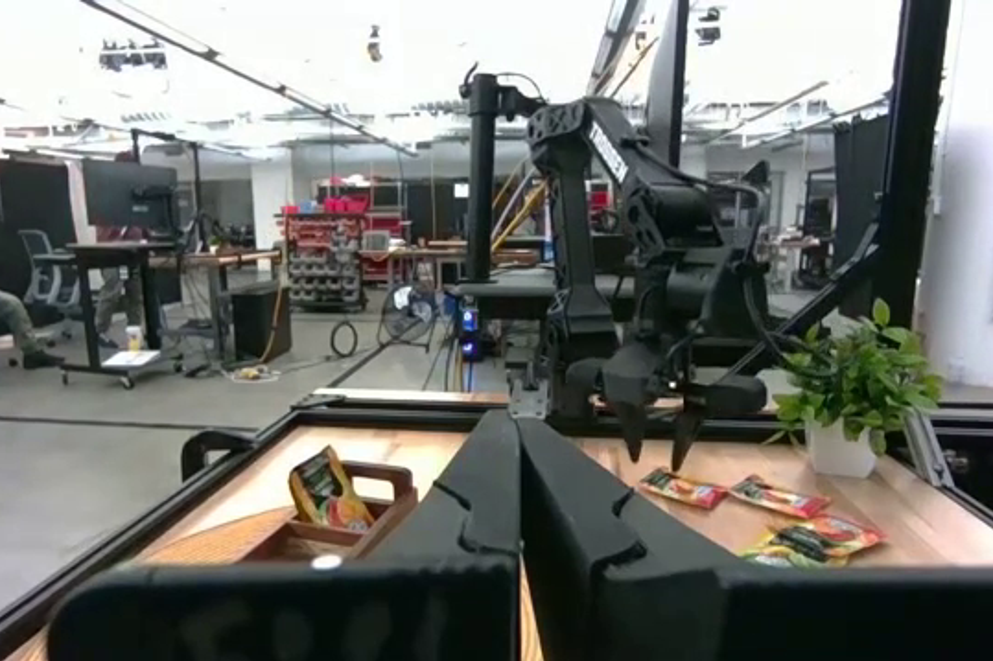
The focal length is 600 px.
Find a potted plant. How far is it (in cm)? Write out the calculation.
Pixel: (861, 376)
Edge pixels: (805, 435), (908, 332)
Apparent size = sqrt((908 - 805)**2 + (435 - 332)**2) = 146 px
Real size ~ 14.0 cm
Distance from the camera = focal length * real size / apparent size = 600 * 14.0 / 146 = 57.5 cm
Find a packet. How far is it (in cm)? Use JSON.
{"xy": [328, 505], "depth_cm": 49.9}
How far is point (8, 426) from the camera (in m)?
2.854
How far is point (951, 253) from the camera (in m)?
3.085
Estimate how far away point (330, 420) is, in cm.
77.9
